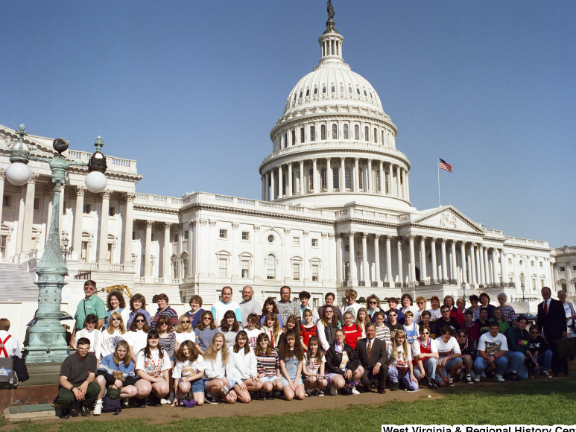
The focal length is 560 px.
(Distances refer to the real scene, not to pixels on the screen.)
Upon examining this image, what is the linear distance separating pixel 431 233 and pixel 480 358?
60.5 metres

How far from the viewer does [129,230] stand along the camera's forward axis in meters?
52.2

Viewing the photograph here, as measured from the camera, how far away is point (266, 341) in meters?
13.8

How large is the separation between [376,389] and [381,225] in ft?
192

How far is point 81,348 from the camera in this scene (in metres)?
11.7

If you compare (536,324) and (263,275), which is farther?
(263,275)

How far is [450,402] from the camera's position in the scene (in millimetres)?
12455

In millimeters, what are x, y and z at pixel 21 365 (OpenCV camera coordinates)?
(-5498, 3080, 11648)

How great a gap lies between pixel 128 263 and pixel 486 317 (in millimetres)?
39356

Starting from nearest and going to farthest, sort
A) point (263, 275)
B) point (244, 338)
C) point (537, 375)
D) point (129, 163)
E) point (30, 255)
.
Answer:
point (244, 338), point (537, 375), point (30, 255), point (129, 163), point (263, 275)

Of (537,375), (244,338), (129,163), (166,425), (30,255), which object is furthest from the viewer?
(129,163)

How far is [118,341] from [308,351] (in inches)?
181

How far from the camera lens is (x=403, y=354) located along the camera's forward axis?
49.0ft

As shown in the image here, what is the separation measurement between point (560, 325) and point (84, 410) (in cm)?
1407

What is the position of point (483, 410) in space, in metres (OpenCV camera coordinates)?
(3.93, 3.91, 11.32)

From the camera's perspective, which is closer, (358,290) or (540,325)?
(540,325)

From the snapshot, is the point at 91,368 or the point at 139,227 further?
the point at 139,227

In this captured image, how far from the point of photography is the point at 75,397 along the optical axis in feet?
37.8

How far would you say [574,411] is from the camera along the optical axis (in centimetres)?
1088

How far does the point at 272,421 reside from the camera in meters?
10.9

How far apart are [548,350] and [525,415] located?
24.9ft

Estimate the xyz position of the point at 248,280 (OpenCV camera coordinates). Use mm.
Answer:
(-4417, 7217, 63060)

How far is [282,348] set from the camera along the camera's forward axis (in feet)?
45.4
